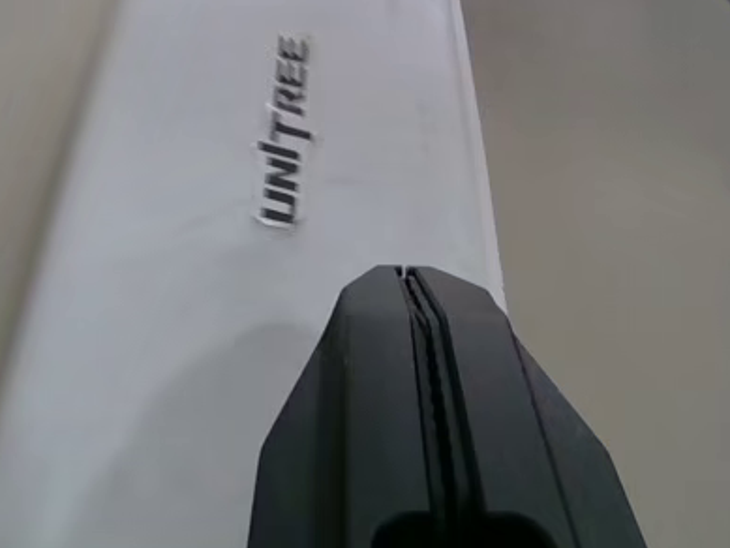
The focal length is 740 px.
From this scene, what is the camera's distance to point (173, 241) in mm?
120

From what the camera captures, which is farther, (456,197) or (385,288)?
(456,197)

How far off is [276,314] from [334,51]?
0.062m

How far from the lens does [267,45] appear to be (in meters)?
0.147

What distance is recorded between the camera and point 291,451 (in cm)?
6.6

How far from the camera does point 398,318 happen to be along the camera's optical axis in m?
0.076

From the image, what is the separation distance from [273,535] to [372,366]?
0.017 m

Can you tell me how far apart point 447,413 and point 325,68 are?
0.310 ft

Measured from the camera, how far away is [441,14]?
15.7 cm

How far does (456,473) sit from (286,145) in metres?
0.083

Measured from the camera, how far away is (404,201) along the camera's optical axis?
0.415 feet

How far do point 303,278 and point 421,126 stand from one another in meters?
0.041

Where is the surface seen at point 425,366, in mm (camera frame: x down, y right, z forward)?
(9, 6, 72)

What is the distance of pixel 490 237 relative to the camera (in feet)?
0.415

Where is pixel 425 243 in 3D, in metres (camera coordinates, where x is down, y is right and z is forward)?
(-0.005, 0.010, 0.121)

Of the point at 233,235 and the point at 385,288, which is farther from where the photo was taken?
the point at 233,235

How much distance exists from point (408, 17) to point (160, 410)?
0.319 feet

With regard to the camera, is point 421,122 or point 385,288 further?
point 421,122

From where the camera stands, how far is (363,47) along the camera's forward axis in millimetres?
149

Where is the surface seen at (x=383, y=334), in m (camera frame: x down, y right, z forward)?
(0.006, 0.002, 0.074)

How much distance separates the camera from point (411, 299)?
83 mm
